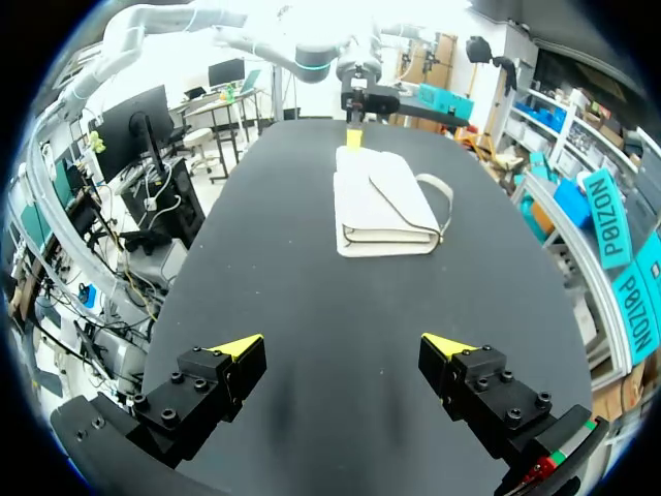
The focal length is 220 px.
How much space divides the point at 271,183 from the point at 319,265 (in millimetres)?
219

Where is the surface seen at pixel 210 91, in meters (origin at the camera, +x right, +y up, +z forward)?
(-1.799, 2.255, 1.926)

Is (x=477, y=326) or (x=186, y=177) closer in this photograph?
(x=477, y=326)

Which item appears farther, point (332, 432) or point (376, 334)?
point (376, 334)

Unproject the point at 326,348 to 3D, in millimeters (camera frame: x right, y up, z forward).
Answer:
(-15, -94, 209)

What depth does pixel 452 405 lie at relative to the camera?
6.4 cm

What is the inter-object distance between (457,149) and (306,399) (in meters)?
0.814

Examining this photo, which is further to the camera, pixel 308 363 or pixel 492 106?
pixel 492 106

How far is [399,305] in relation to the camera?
0.245 meters

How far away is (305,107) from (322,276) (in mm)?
3298

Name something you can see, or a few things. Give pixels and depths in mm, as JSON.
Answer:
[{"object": "bag", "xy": [382, 207], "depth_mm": 268}]

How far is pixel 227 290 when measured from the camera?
0.241 metres

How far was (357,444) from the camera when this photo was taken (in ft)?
0.480

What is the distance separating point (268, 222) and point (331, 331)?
0.192 metres

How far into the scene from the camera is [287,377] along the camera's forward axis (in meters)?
0.186

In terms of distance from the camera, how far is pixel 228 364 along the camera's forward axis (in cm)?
7.3

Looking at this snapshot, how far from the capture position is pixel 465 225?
350mm

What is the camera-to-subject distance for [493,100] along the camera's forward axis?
201.9 cm
